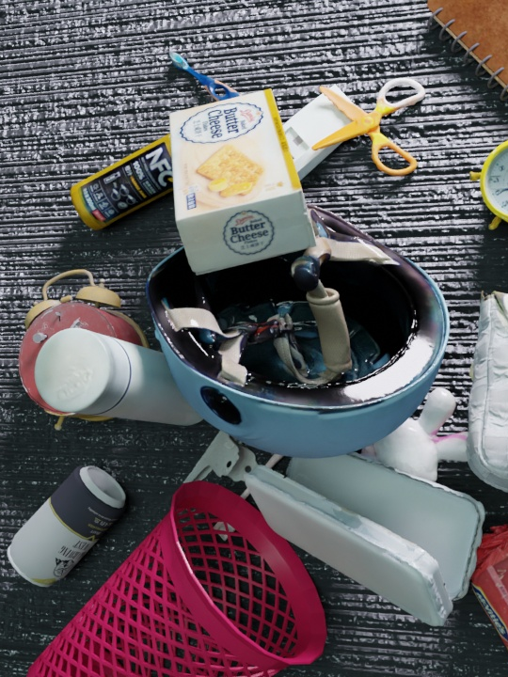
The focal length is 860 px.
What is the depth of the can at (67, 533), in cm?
85.3
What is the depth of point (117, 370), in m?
0.729
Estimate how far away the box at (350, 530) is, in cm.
75.7
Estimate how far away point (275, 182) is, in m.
0.733
